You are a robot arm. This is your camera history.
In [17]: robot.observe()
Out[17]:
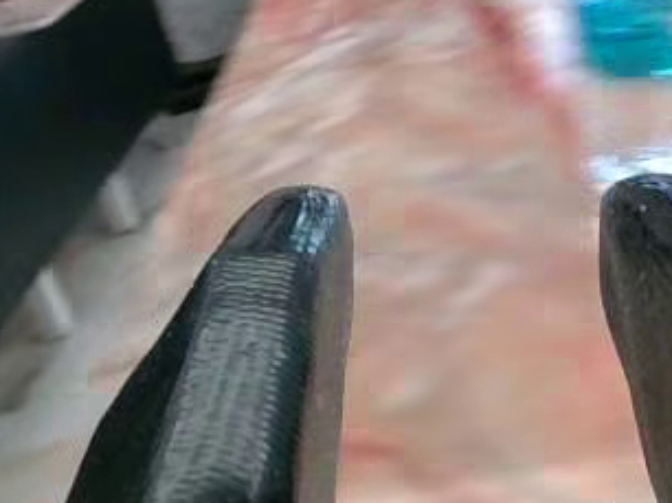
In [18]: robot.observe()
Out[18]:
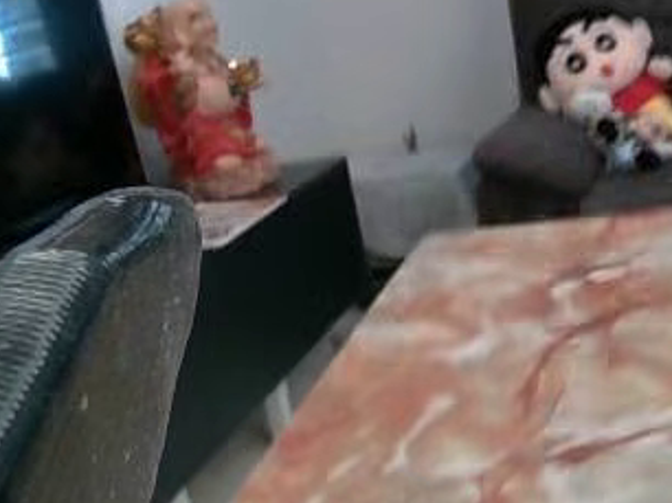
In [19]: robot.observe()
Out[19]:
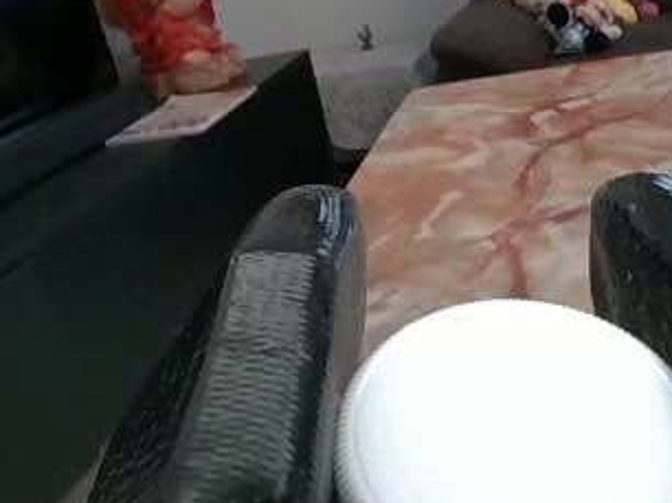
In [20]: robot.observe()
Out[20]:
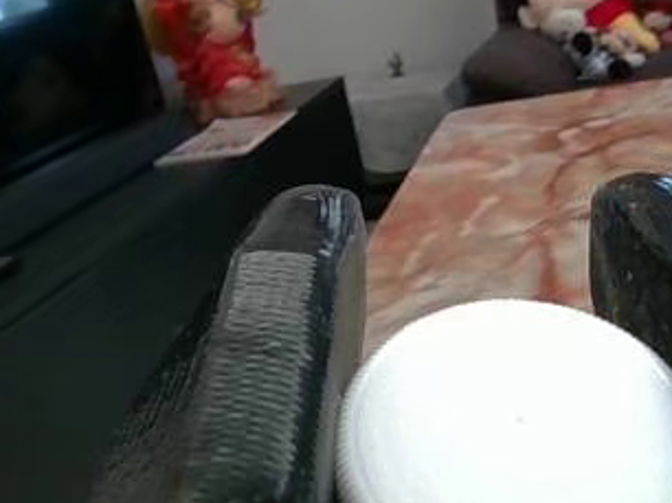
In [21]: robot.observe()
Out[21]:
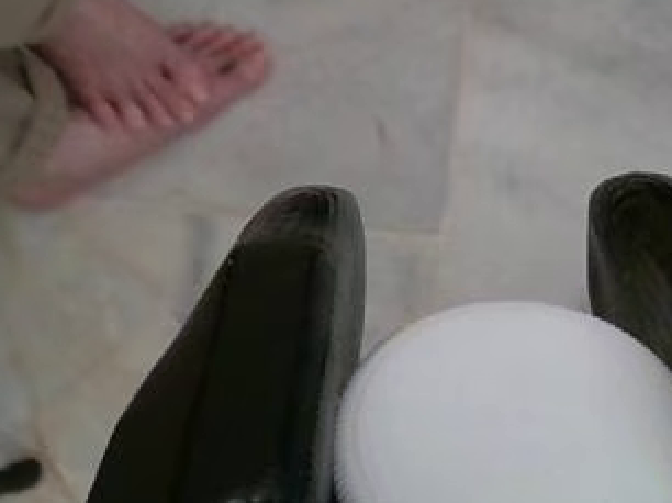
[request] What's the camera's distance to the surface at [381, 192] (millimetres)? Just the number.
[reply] 688
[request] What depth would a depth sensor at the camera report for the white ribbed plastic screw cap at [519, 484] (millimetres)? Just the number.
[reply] 63
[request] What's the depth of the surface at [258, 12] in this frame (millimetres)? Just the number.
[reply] 739
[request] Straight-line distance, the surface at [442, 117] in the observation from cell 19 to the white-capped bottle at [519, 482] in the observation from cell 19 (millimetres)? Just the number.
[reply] 713
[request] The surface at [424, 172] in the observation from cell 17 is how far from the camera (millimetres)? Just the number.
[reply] 313
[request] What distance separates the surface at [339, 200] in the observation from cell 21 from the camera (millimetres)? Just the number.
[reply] 85
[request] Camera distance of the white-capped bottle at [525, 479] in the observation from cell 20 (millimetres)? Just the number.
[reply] 63
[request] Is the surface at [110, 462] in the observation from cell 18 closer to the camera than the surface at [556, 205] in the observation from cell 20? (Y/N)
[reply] Y
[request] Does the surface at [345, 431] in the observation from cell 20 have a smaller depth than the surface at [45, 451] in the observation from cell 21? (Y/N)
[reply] Y
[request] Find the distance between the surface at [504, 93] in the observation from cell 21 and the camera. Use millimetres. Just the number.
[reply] 670
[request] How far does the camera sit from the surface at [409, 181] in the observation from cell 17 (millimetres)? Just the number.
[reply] 309
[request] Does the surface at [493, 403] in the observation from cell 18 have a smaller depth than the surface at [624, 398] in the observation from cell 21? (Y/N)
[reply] N
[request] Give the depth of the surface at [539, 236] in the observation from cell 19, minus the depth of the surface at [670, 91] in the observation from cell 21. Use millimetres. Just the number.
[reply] -140
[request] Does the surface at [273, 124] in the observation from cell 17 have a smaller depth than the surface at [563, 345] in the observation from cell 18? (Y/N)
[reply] Y
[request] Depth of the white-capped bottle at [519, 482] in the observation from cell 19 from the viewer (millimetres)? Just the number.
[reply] 63
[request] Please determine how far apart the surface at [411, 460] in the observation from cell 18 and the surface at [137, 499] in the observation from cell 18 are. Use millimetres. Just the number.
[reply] 378
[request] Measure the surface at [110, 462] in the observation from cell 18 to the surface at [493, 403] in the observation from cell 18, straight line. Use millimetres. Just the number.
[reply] 426
